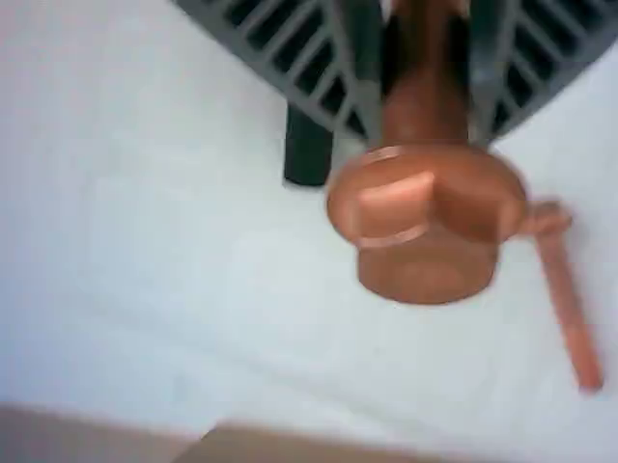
So which is further, the spot at pixel [442, 225] or the spot at pixel [220, 339]?

The spot at pixel [220, 339].

How far off is the copper bolt seen at [425, 221] from whoever took this picture? Round it.

Around 0.18 meters.

Between the spot at pixel [73, 341] and the spot at pixel [422, 220], which is further from where the shot was taken?

The spot at pixel [73, 341].

